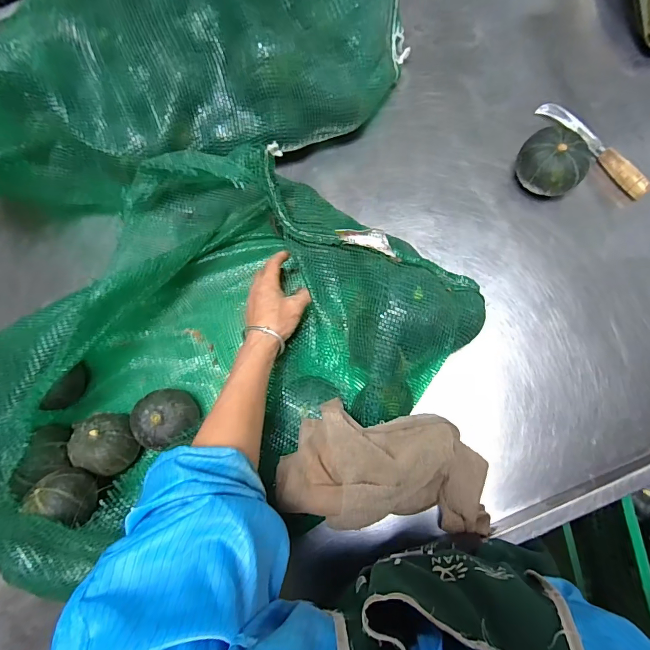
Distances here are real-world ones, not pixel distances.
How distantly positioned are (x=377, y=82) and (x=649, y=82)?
0.420 metres

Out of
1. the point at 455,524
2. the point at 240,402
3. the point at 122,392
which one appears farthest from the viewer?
the point at 122,392

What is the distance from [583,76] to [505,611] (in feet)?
2.412

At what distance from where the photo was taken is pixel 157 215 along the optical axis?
1.807 ft

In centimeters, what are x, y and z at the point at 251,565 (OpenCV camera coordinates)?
(-5.3, 17.6, 27.9)

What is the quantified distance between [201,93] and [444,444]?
0.568 metres

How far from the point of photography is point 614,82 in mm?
584

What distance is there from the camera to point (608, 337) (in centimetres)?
52.0

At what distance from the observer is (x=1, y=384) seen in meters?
0.526

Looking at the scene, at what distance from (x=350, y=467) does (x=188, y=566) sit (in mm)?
216

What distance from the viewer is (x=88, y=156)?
57.7 centimetres

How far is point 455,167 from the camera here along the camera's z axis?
0.603m

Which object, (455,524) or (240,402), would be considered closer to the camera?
(240,402)

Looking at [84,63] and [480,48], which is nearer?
[84,63]

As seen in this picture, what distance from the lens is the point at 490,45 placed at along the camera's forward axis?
25.30 inches

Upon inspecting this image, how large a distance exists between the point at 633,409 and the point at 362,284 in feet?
1.333

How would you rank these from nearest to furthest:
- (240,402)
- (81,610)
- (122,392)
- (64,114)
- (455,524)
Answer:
(81,610)
(240,402)
(455,524)
(64,114)
(122,392)

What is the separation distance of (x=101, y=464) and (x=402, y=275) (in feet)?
1.478

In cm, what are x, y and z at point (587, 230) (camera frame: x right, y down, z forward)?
(39.3, -14.0, 55.9)

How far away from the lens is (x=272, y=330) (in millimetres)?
471

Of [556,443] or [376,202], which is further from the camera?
[376,202]

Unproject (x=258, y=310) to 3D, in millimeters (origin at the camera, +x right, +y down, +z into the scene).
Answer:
(-80, -16, 490)

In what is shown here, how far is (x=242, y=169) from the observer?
476mm
